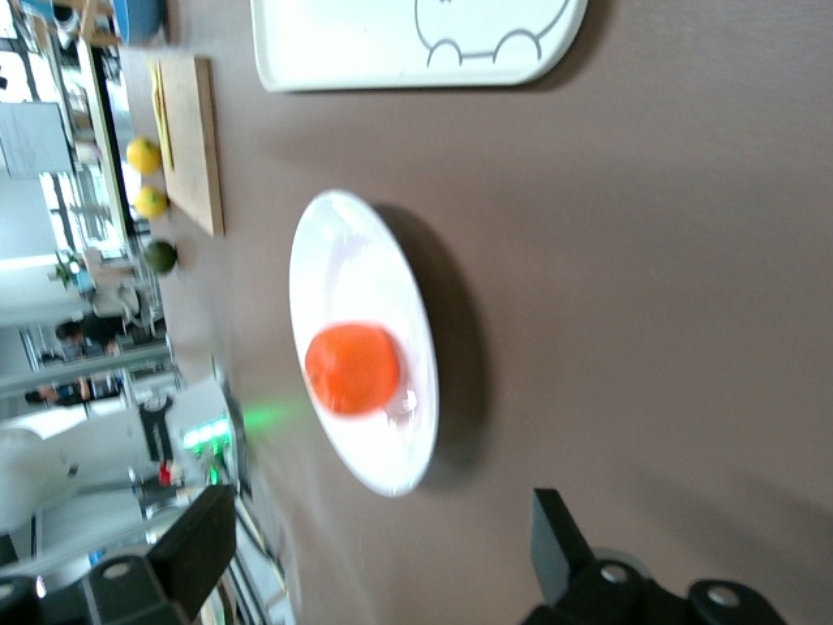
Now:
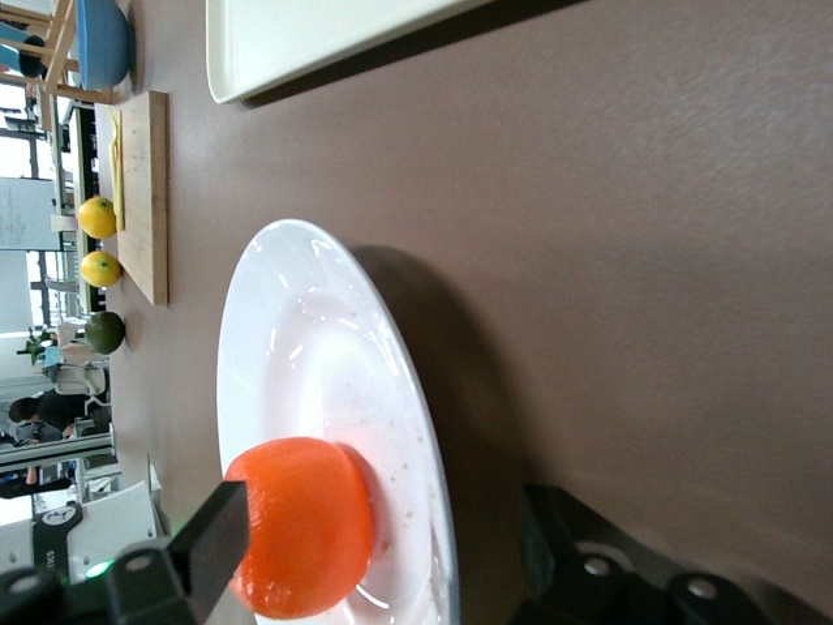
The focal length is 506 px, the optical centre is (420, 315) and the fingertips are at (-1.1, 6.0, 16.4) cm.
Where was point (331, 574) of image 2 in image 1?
[375, 390]
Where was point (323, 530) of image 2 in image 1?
[370, 368]
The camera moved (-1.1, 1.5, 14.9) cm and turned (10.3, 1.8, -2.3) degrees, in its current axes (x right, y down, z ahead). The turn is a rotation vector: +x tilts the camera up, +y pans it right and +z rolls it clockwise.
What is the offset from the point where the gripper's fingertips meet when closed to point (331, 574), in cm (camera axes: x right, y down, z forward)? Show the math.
Match in image 1: (375, 390)
Lens distortion: small
Without the rotation = (375, 390) rotated by (-10.3, -1.8, 2.3) degrees = (352, 485)
Parallax in y = 485 - 574 = -89 px
Pixels from centre = 485 - 315 = 170 px
Depth = (focal length * move down - pixels from centre * move ahead) / parallax = (506 * 1.5 - 170 * 14.9) / (-89) = (759 - 2533) / (-89) = -1774 / (-89) = 19.9 cm
Right of the camera = (x - centre x) * depth / focal length = (331 - 420) * 19.9 / 506 = -3.5 cm
Down from the camera = (y - centre y) * depth / focal length = (574 - 315) * 19.9 / 506 = 10.2 cm
From the fingertips = (right, down, depth) - fingertips = (-3.5, 10.2, 19.9) - (-1.1, 6.0, 16.4) = (-2.4, 4.2, 3.5) cm
If I closed now, would that point be between the fingertips? no
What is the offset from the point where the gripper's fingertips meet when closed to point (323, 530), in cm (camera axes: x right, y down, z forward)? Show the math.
Match in image 1: (370, 368)
Lens distortion: small
Without the rotation = (370, 368) rotated by (-10.3, -1.8, 2.3) degrees = (348, 461)
Parallax in y = 461 - 530 = -69 px
Pixels from centre = 461 - 315 = 146 px
Depth = (focal length * move down - pixels from centre * move ahead) / parallax = (506 * 1.5 - 146 * 14.9) / (-69) = (759 - 2175.4) / (-69) = -1416.4 / (-69) = 20.5 cm
Right of the camera = (x - centre x) * depth / focal length = (323 - 420) * 20.5 / 506 = -3.9 cm
Down from the camera = (y - centre y) * depth / focal length = (530 - 315) * 20.5 / 506 = 8.7 cm
From the fingertips = (right, down, depth) - fingertips = (-3.9, 8.7, 20.5) - (-1.1, 6.0, 16.4) = (-2.8, 2.7, 4.1) cm
If I closed now, would that point be between the fingertips? no
